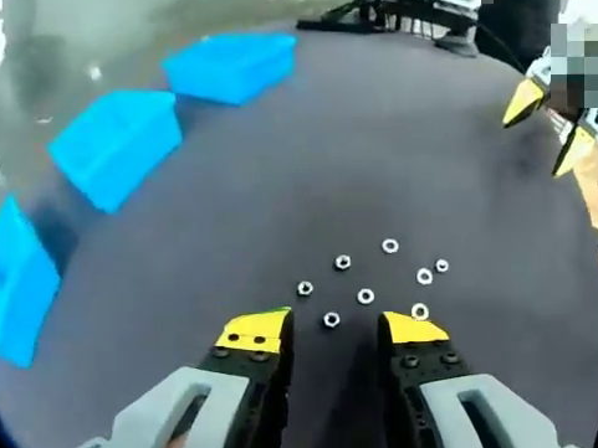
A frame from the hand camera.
Q: Report the depth value at the dark grey fabric-covered table at x=432, y=164.
A. 19.7 cm B. 38.1 cm C. 10.2 cm D. 5.3 cm
A: A
Q: is the camera less than 30 cm away from the spot at x=402, y=3
A. Yes B. No
A: B
Q: Looking at this photo, what's the depth of the spot at x=348, y=20?
A. 89.5 cm B. 46.1 cm
A: B
Q: How far off is the spot at x=398, y=150 from the dark grey fabric-covered table at x=432, y=164?
A. 10.8 cm B. 3.2 cm C. 5.8 cm D. 19.8 cm
A: B
Q: I'm checking: the spot at x=525, y=376 further than 20 cm from the camera?
A. No B. Yes
A: A
Q: What distance is the spot at x=433, y=258 from the camera at?
A. 7.3 cm B. 14.8 cm C. 3.5 cm
A: B
